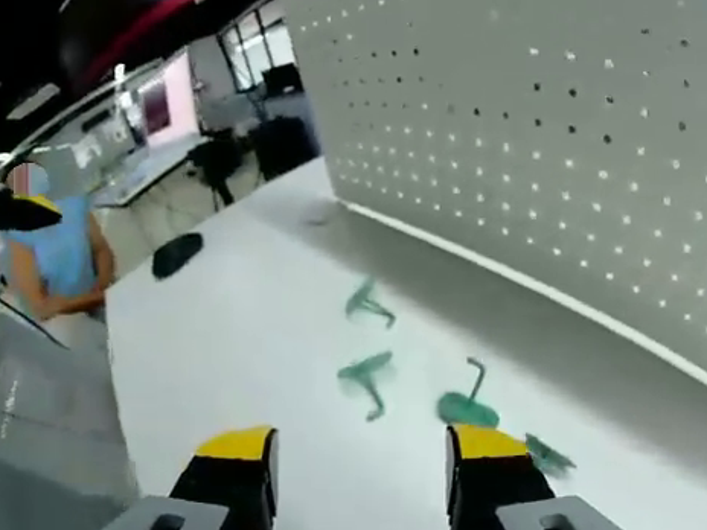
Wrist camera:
real distance the hooks at pixel (367,376) to pixel (265,110) (cm): 300.6
real distance pixel (364,156) to pixel (596,495) (cm): 38.4
real distance pixel (201,299) to pixel (267,14) (cm): 604.7
real distance pixel (107,197) to pixel (296,360) (cm): 73.4
pixel (267,14) vs the hooks at pixel (367,376) nearer camera: hooks at pixel (367,376)
